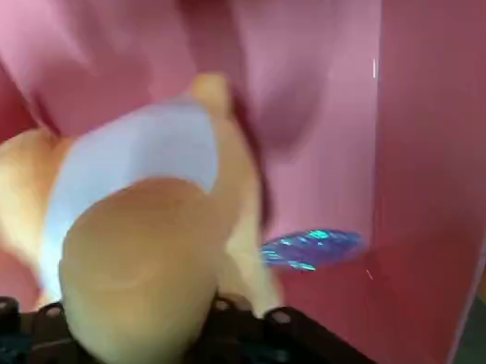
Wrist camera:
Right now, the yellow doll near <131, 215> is 0.06 m from the gripper tips.
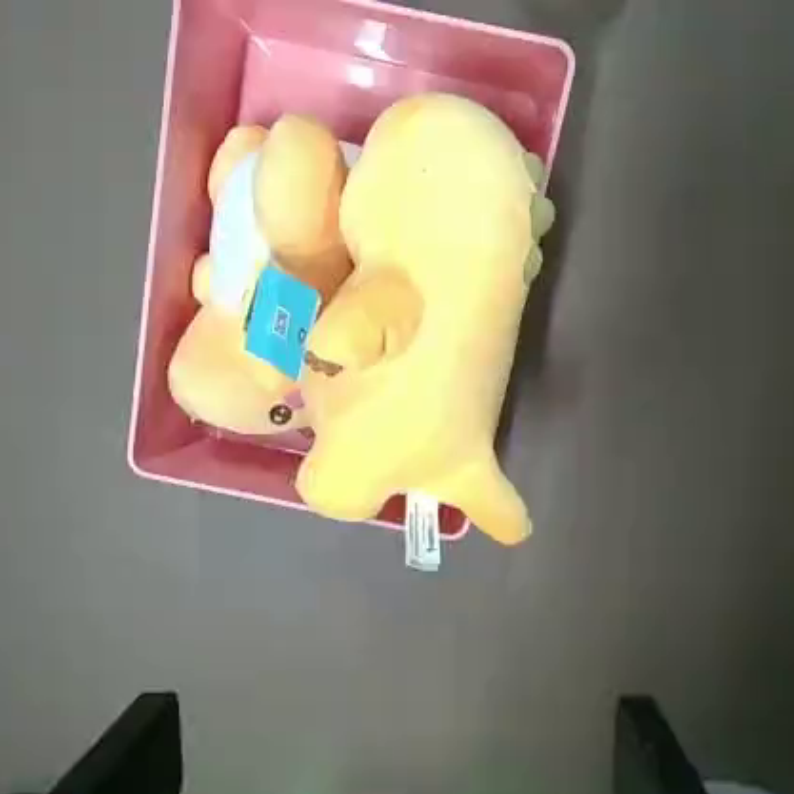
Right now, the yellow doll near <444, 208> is 0.31 m from the gripper tips.
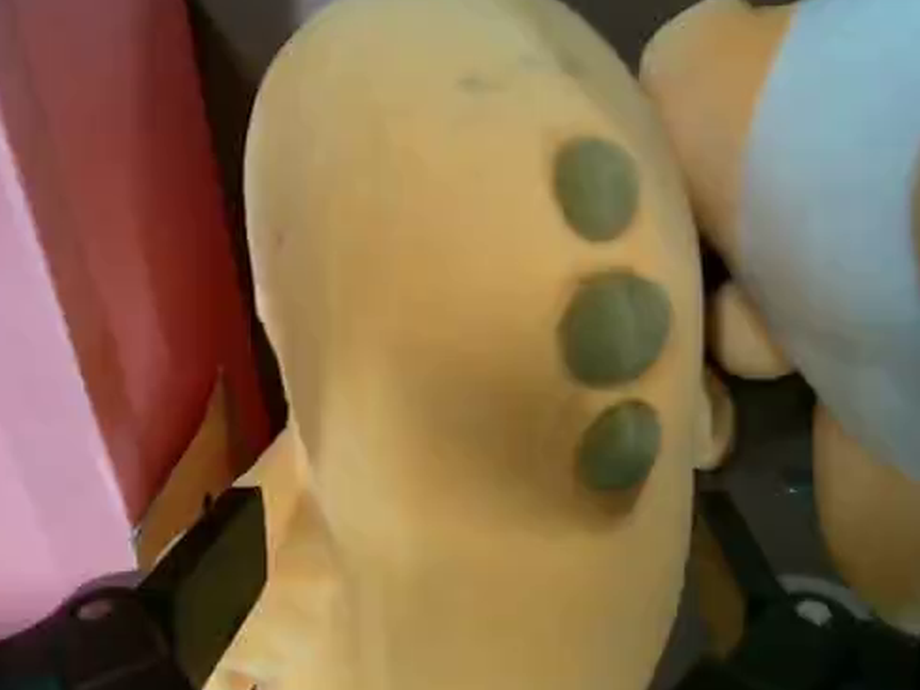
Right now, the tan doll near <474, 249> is 0.06 m from the gripper tips.
